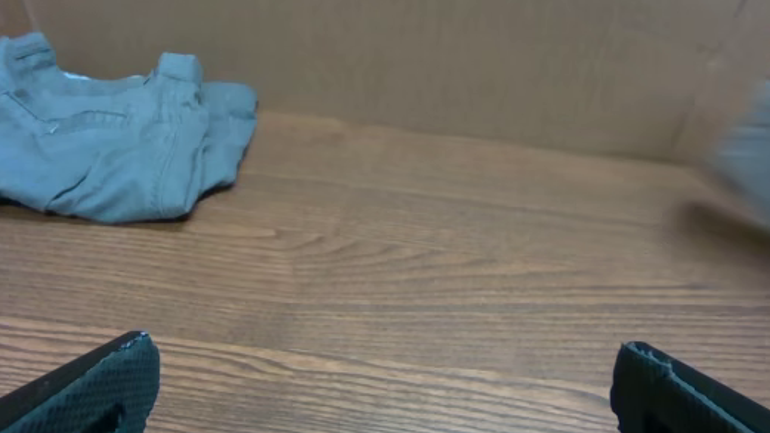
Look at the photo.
In a straight line, how far is the grey shorts seen at column 107, row 151 from the fingertips (cm)?
Answer: roughly 40.1 cm
